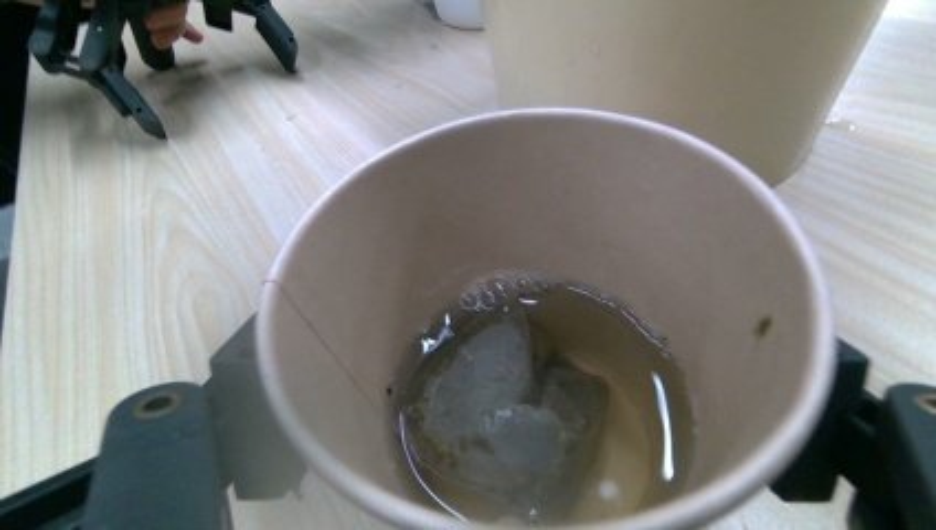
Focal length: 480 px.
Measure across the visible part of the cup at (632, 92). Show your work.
Actual size: about 12.3 cm
Edge pixels: (500, 92), (837, 92)
Size in pixels = 837 - 500 = 337 px
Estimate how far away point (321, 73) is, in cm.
32.2
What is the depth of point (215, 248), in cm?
20.8
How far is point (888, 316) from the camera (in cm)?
14.1
